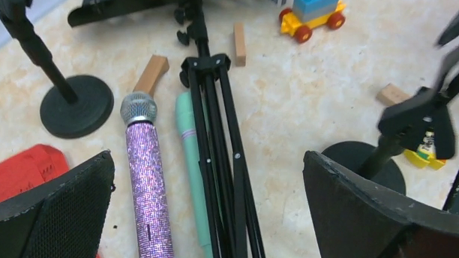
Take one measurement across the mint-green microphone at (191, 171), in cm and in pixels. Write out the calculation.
True span ≈ 19.6 cm
Endpoints: (181, 94), (202, 248)
Span in the image = √((202 − 181)² + (248 − 94)²) = 155 px
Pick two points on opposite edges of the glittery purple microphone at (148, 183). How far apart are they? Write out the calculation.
True span ≈ 3.8 cm
Endpoints: (132, 186), (164, 182)
Span in the image = √((164 − 132)² + (186 − 182)²) = 32 px
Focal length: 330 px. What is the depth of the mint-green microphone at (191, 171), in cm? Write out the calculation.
Depth = focal length × true span / span in the image = 330 × 19.6 / 155 = 41.7 cm
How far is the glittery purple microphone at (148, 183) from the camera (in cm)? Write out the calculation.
Depth = focal length × true span / span in the image = 330 × 3.8 / 32 = 39.2 cm
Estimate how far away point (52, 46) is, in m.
0.571
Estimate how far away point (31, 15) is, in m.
0.628
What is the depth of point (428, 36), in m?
0.519
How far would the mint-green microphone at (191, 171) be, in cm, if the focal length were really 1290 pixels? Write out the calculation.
Depth = focal length × true span / span in the image = 1290 × 19.6 / 155 = 163.1 cm
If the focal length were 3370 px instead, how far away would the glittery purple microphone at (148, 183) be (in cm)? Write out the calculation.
Depth = focal length × true span / span in the image = 3370 × 3.8 / 32 = 400.2 cm
